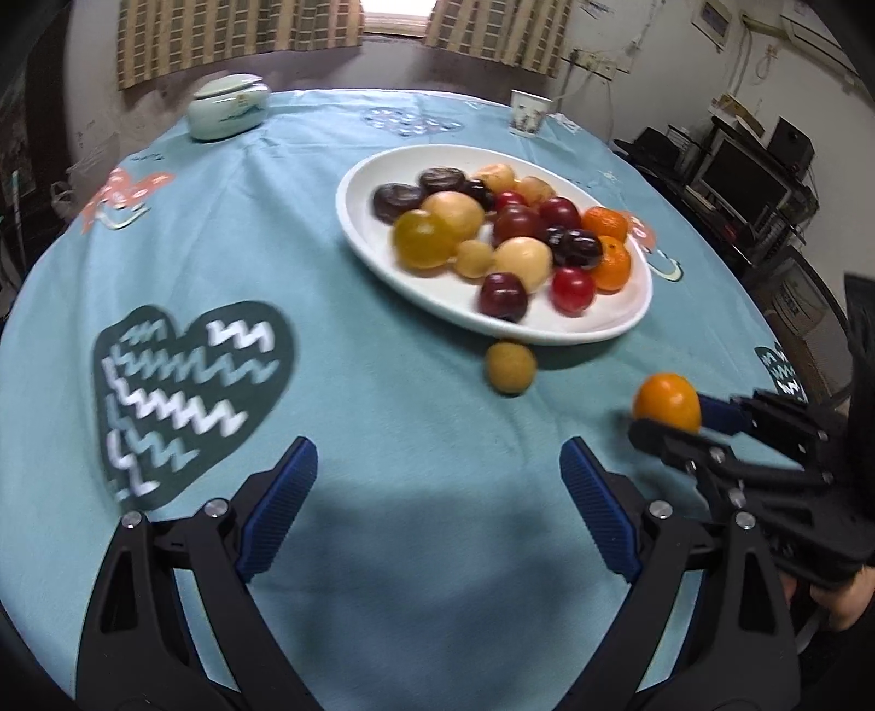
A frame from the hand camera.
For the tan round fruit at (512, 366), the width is 3 cm.
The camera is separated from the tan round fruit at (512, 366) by 17 cm.
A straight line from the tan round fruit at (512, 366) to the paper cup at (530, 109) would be 52 cm long.
